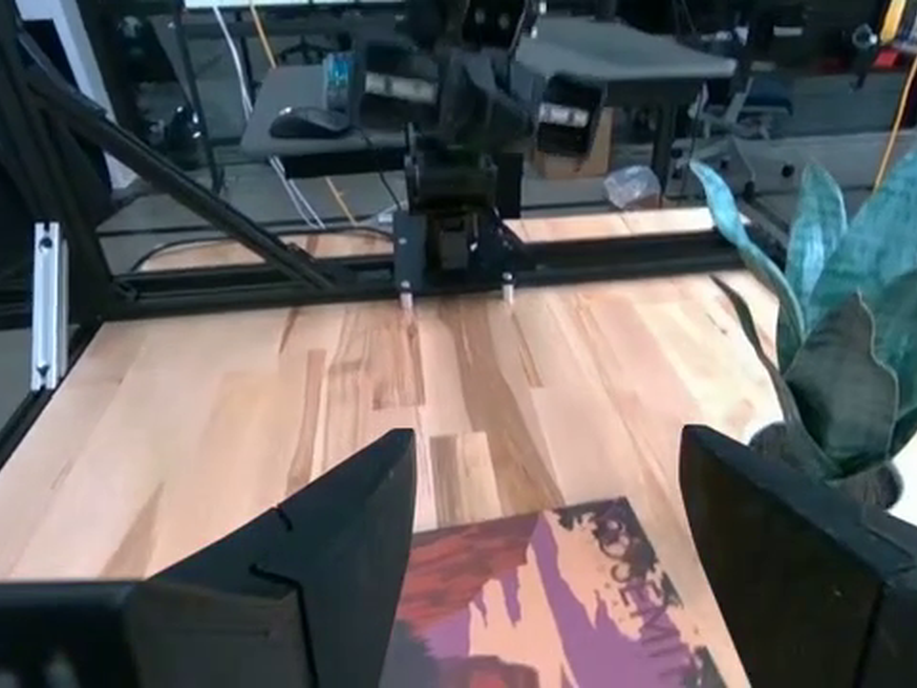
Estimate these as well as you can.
If the notebook at [562, 593] and the plant at [868, 364] swapped places, which way would the notebook at [562, 593] have to move across the image, right or left?
Answer: right
Measuring each object's horizontal distance from the right edge of the image, which is closer, the notebook at [562, 593] or the plant at [868, 364]?
Answer: the plant
Which wording, farther from or closer to, turns 'the notebook at [562, 593] is ___ the lens than the plant at [868, 364]' into an incorrect statement?
Answer: closer to
